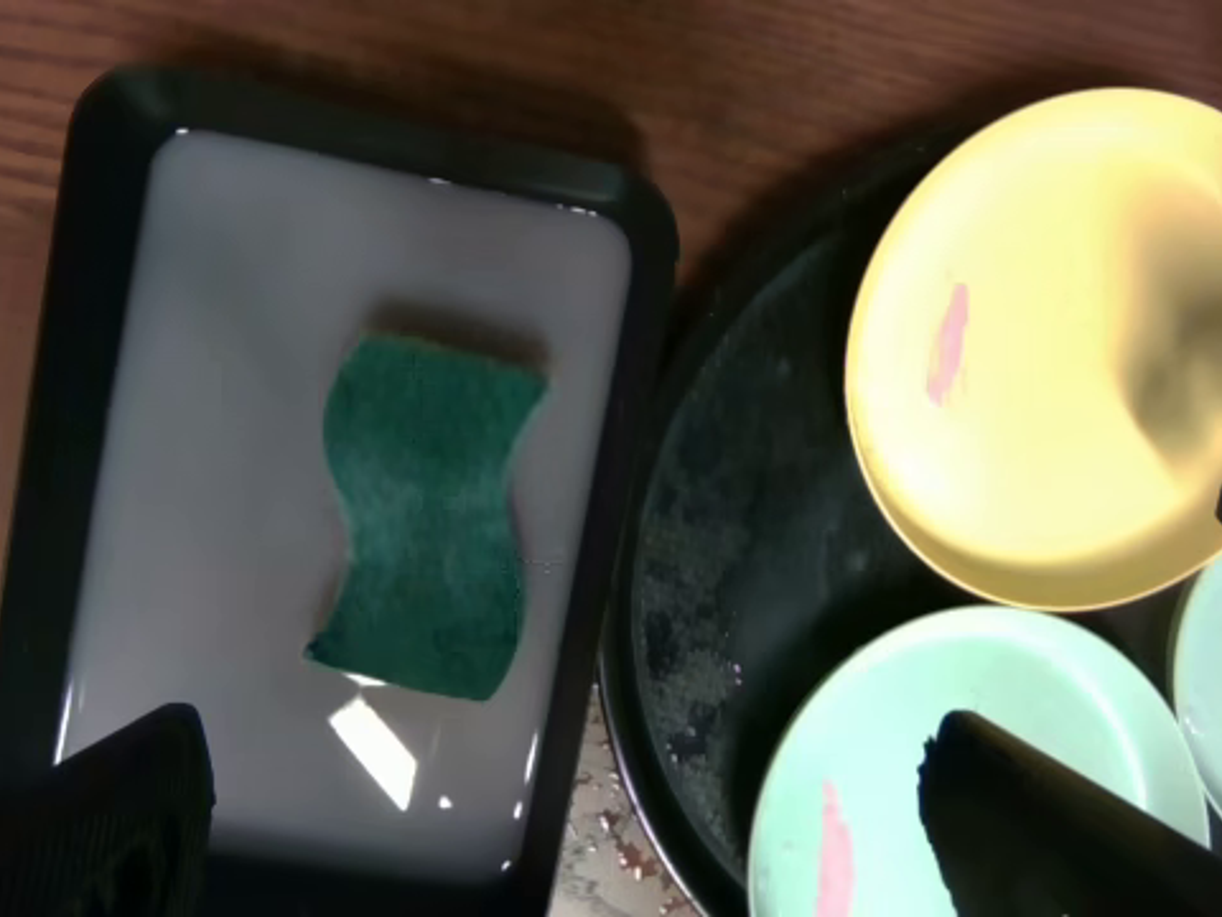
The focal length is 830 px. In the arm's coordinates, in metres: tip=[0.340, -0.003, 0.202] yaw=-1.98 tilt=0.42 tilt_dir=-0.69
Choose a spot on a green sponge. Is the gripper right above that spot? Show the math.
Green sponge: at (428, 406)
Where the gripper would land: (497, 531)
Error right in the picture ≈ -0.022 m
Error up in the picture ≈ 0.042 m
Picture right, in the arm's axes = (cos(yaw), sin(yaw)) = (cos(-1.98), sin(-1.98)) = (-0.398, -0.917)
Picture up, in the arm's axes = (-sin(yaw), cos(yaw)) = (0.917, -0.398)
Move = error right · picture right + error up · picture up = -0.022 · (-0.398, -0.917) + 0.042 · (0.917, -0.398) = (0.047, 0.003) m
Target = tip + move = (0.340, -0.003) + (0.047, 0.003) = (0.387, 0.000) m
Length of the move = √(0.047² + 0.003²) = 0.047 m
Lined up (within 0.02 m)? 0.047 ≥ 0.02, so no
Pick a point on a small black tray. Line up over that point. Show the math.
Small black tray: at (770, 571)
Where the gripper would land: (497, 531)
Error right in the picture ≈ 0.104 m
Error up in the picture ≈ -0.019 m
Picture right, in the arm's axes = (cos(yaw), sin(yaw)) = (cos(-1.98), sin(-1.98)) = (-0.398, -0.917)
Picture up, in the arm's axes = (-sin(yaw), cos(yaw)) = (0.917, -0.398)
Move = error right · picture right + error up · picture up = 0.104 · (-0.398, -0.917) + (-0.019) · (0.917, -0.398) = (-0.059, -0.088) m
Target = tip + move = (0.340, -0.003) + (-0.059, -0.088) = (0.281, -0.091) m
Length of the move = √((-0.059)² + (-0.088)²) = 0.106 m
Lined up before moving (within 0.02 m)? 0.106 ≥ 0.02, so no
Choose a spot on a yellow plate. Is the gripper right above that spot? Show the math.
Yellow plate: at (1090, 352)
Where the gripper would land: (497, 531)
Error right in the picture ≈ 0.226 m
Error up in the picture ≈ 0.066 m
Picture right, in the arm's axes = (cos(yaw), sin(yaw)) = (cos(-1.98), sin(-1.98)) = (-0.398, -0.917)
Picture up, in the arm's axes = (-sin(yaw), cos(yaw)) = (0.917, -0.398)
Move = error right · picture right + error up · picture up = 0.226 · (-0.398, -0.917) + 0.066 · (0.917, -0.398) = (-0.029, -0.234) m
Target = tip + move = (0.340, -0.003) + (-0.029, -0.234) = (0.311, -0.237) m
Length of the move = √((-0.029)² + (-0.234)²) = 0.236 m
Lined up (within 0.02 m)? 0.236 ≥ 0.02, so no
